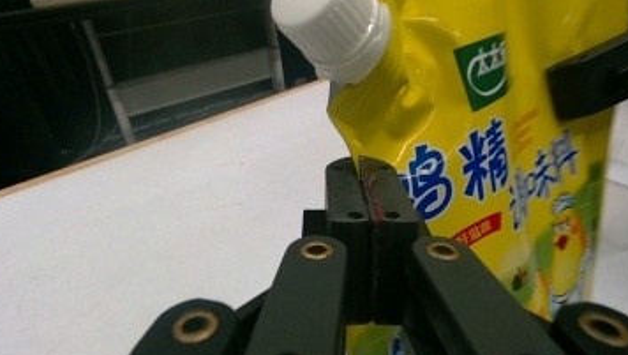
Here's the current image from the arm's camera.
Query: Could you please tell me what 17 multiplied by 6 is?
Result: It is 102.
Query: Could you figure out which of the white screw cap at (325, 11) and the surface at (549, 20) is farther away?
Result: the surface at (549, 20)
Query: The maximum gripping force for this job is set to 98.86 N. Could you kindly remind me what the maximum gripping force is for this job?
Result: 98.86 N
Query: Estimate depth: the surface at (567, 265). [centimetres] A rough figure will do.
Result: 18 cm
Query: Compute the norm of the vector from the white screw cap at (325, 11) to the surface at (417, 281). [centimetres] A rough figure will do.
Result: 6 cm
Query: Measure the straight-line distance from the surface at (567, 265) to the surface at (133, 221). [centimetres] A rough figure will do.
Result: 33 cm
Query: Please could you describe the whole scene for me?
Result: Black gripper fingers are in the foreground, in front of a yellow pouch with a white cap and blue Chinese characters. A plain white surface lies behind and to the left, with a dark area beyond its edge. Another black part reaches in from the right, over the pouch.
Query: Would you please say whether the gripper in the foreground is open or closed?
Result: It looks closed.
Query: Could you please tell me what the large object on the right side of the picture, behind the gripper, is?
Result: It is a yellow plastic pouch of seasoning with Chinese writing on it.
